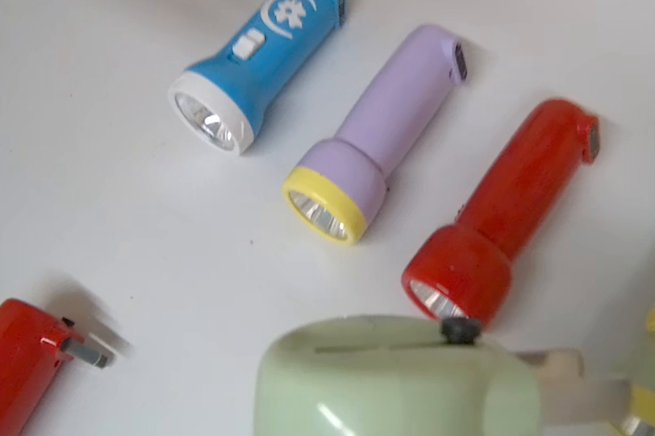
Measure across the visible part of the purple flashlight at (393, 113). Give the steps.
Real size ≈ 12.2 cm
Edge pixels: (310, 225), (453, 34)
Size in the image = √((453 − 310)² + (225 − 34)²) = 239 px
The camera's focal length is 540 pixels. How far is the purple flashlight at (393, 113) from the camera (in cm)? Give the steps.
Depth = focal length × real size / size in the image = 540 × 12.2 / 239 = 27.6 cm
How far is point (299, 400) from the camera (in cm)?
7.1
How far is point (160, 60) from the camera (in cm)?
33.4
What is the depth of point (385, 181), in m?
0.28
